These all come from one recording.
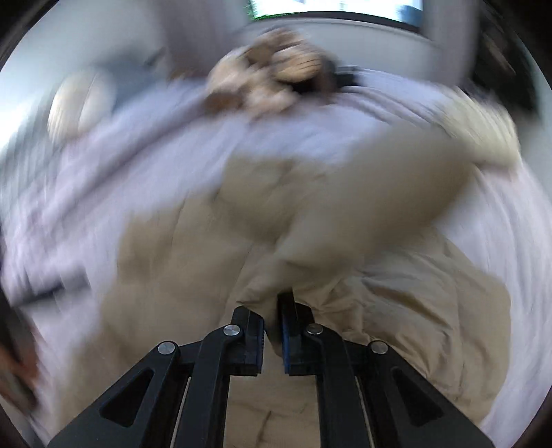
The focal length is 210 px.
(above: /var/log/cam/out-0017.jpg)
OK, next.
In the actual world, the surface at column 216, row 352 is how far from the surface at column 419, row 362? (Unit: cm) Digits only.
17.1
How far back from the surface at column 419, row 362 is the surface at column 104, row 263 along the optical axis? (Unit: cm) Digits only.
19.4
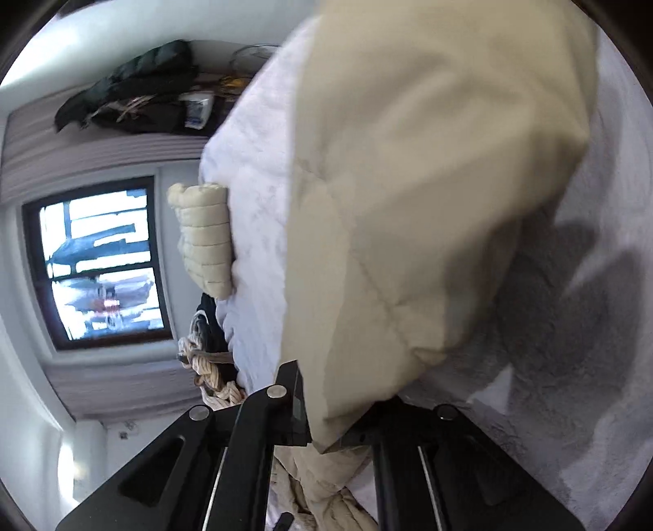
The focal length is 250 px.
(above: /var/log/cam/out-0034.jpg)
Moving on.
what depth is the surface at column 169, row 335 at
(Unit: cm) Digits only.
180.6
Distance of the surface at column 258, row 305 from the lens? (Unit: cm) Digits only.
38.4
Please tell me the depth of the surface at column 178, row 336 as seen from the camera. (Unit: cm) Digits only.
178.5
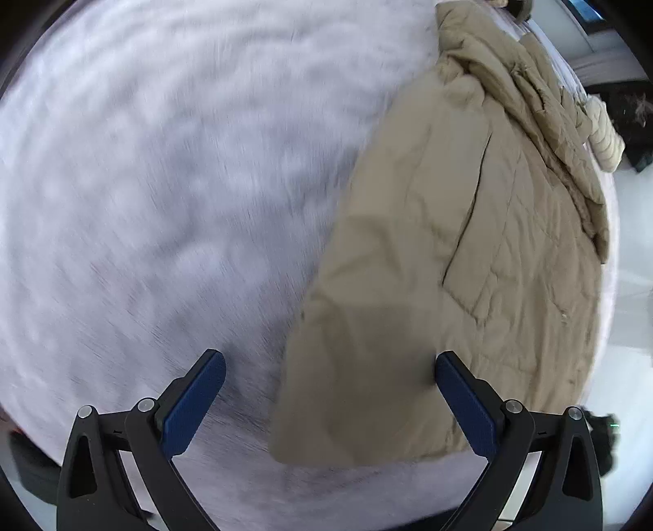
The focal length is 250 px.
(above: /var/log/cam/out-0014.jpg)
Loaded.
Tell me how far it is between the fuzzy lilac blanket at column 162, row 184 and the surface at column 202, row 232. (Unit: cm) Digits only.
3.7
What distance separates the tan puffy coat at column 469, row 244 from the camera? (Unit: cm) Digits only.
12.7
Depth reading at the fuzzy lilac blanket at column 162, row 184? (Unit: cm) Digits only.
10.4
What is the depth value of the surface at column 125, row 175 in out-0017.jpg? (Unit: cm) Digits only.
46.5
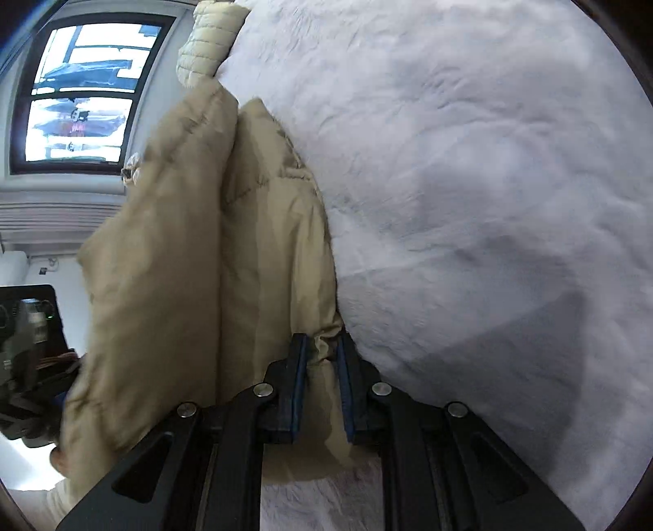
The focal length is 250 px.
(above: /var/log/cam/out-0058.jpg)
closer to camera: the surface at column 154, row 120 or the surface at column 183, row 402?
surface at column 183, row 402
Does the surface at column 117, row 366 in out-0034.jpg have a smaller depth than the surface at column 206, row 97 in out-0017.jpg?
No.
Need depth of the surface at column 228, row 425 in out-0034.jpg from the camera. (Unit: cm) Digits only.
6.5
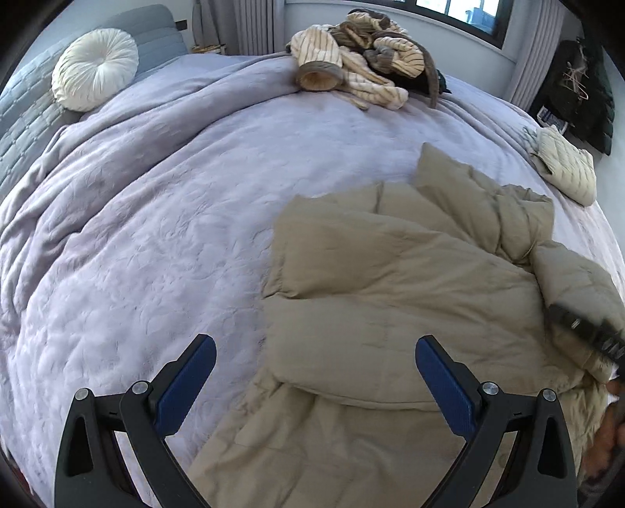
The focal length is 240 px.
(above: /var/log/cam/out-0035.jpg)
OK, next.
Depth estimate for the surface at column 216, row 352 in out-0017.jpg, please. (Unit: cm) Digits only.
6.2
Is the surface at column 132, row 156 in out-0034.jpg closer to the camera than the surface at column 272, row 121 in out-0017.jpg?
No.
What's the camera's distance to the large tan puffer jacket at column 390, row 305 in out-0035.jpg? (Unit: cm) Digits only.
18.3
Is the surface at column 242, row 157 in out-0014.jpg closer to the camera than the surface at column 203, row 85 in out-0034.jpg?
Yes.
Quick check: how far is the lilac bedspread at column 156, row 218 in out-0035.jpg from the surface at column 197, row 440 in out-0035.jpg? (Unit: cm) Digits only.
28.2
